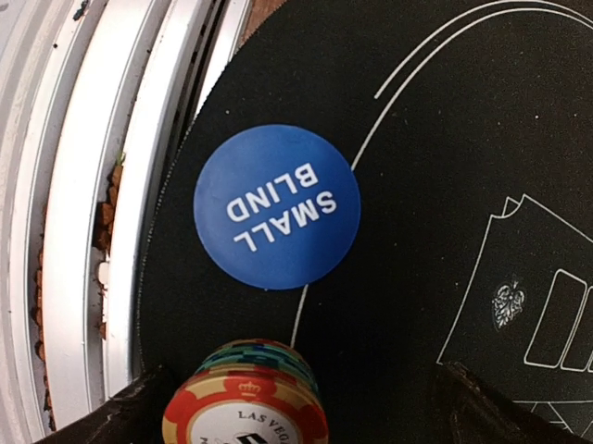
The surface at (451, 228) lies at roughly 0.100 metres from the camera.
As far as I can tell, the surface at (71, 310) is 0.088 metres from the camera.
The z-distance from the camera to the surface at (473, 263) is 0.101 metres.
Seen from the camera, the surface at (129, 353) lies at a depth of 0.090 metres.
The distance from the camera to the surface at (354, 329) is 0.097 metres.
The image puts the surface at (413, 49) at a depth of 0.097 metres.
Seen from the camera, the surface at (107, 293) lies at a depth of 0.090 metres.
